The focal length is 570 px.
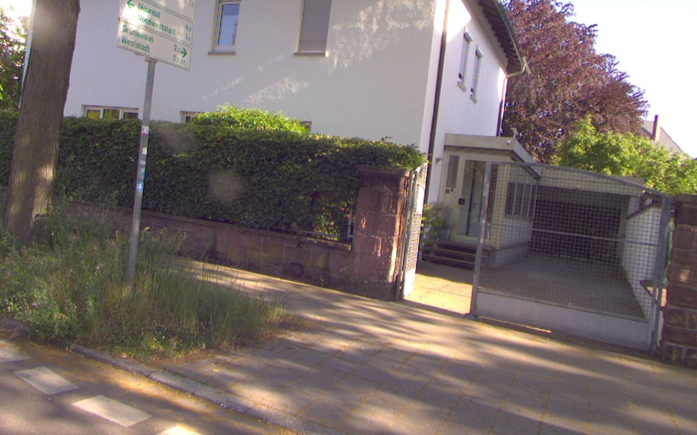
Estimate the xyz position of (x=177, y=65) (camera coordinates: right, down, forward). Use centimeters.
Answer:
(-177, -152, 572)

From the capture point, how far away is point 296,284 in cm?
835

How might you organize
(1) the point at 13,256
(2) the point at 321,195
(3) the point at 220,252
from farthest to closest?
(3) the point at 220,252, (2) the point at 321,195, (1) the point at 13,256

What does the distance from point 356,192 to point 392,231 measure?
751 millimetres

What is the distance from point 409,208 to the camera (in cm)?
811

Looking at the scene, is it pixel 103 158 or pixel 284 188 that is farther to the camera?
pixel 103 158

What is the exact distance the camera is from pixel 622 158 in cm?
3028

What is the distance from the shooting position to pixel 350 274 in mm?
8250

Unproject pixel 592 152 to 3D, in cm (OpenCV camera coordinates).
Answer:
(1301, -343, 3221)

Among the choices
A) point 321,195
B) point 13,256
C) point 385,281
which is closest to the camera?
point 13,256

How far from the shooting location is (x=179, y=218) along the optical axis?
9408mm

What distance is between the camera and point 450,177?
1658 cm

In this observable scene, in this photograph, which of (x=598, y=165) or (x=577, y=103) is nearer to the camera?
(x=598, y=165)

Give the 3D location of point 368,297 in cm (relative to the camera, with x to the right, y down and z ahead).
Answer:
(26, 106, 810)

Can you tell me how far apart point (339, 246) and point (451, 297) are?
7.06 ft

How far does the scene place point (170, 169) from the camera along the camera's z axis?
30.8 ft

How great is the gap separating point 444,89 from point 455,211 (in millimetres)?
3000

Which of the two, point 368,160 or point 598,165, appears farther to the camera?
point 598,165

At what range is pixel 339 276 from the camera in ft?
27.2

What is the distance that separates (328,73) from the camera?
45.7ft

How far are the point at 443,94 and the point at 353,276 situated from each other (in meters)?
7.52

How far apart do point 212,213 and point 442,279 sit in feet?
15.2

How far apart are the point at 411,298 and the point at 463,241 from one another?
6535 mm
